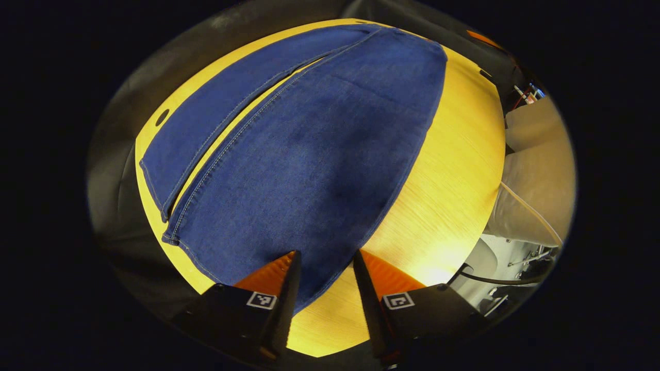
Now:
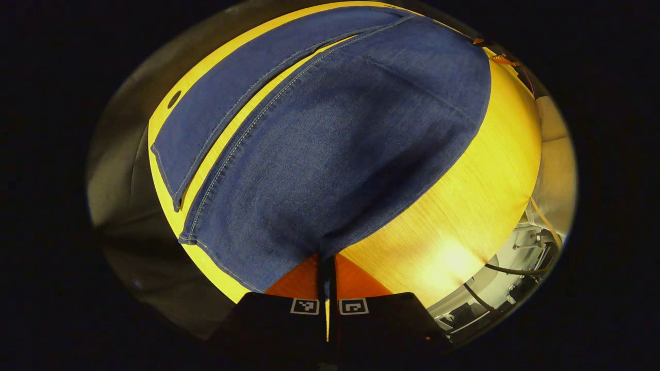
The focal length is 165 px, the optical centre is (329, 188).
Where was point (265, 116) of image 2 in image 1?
[250, 126]
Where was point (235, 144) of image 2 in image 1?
[223, 154]
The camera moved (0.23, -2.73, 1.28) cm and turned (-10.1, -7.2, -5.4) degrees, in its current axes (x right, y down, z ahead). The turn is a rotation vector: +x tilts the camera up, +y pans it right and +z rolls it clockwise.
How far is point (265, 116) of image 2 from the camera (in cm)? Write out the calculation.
In image 1: (250, 126)
Lens distortion: too large to triangulate
Estimated depth ≈ 12.4 cm
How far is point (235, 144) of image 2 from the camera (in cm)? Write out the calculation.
In image 1: (223, 154)
Lens distortion: too large to triangulate
Estimated depth ≈ 13.0 cm
